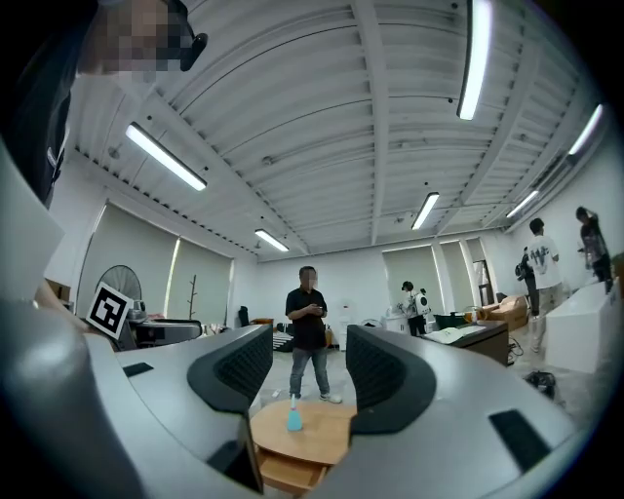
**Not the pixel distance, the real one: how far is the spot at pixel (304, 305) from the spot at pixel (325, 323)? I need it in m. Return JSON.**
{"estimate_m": 2.55}

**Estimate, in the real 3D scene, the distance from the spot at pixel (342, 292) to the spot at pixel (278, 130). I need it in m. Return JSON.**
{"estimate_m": 3.66}

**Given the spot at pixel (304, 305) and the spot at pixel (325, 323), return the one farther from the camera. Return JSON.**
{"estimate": "spot at pixel (325, 323)"}

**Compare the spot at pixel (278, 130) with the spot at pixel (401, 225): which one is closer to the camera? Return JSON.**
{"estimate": "spot at pixel (278, 130)"}

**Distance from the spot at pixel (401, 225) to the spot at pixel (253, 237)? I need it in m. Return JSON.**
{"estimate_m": 3.70}

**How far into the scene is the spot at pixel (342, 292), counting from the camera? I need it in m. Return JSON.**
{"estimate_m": 3.80}

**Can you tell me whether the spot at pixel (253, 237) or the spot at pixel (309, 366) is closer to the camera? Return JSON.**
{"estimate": "spot at pixel (309, 366)"}

